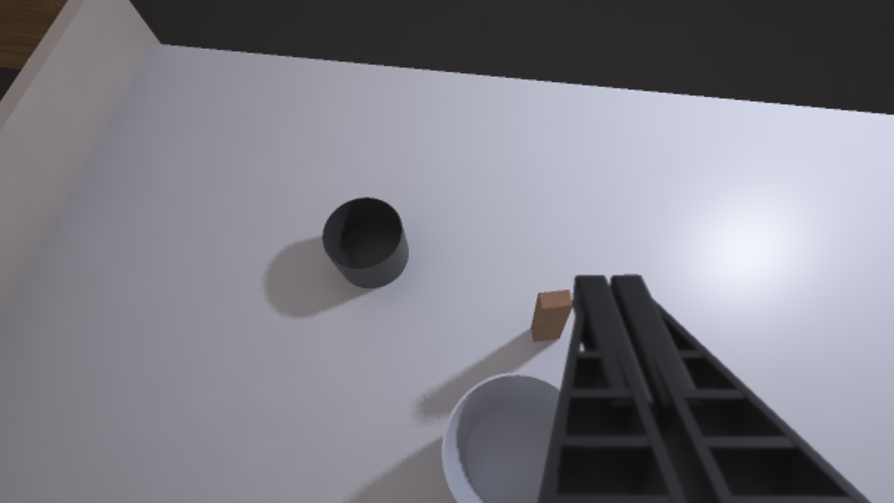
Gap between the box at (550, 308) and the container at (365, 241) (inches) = 5
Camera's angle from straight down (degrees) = 24
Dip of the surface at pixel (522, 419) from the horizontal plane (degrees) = 0
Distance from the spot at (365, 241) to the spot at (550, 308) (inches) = 9
